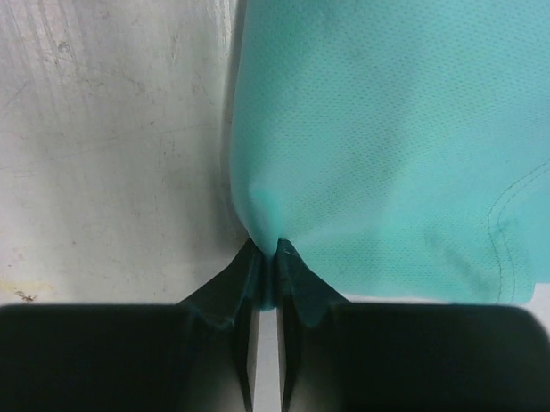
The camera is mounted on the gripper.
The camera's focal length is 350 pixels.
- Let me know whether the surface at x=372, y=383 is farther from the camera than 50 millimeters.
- No.
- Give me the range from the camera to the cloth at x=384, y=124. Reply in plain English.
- The depth is 123 millimeters.
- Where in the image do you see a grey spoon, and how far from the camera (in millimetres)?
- I can't answer that: there isn't a grey spoon in the photo.
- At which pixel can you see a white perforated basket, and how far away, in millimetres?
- I can't tell, because I don't see any white perforated basket.
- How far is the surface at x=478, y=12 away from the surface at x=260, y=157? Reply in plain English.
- approx 82 millimeters
